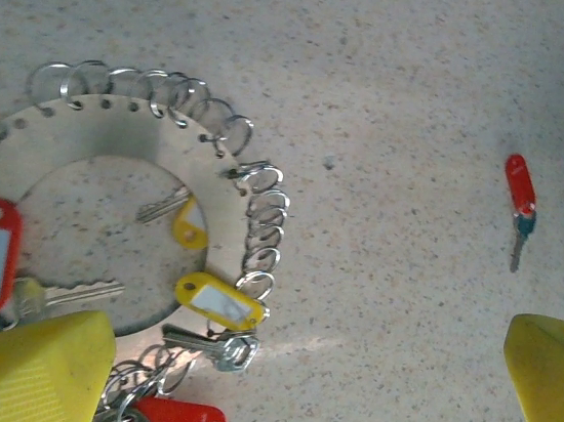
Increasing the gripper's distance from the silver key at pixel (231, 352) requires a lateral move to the right.
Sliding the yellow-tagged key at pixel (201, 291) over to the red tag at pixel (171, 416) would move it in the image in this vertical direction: down.
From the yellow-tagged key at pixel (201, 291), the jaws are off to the right as seen in the photo.
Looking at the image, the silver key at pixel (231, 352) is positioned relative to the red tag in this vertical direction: up.
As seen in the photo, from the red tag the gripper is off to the right.
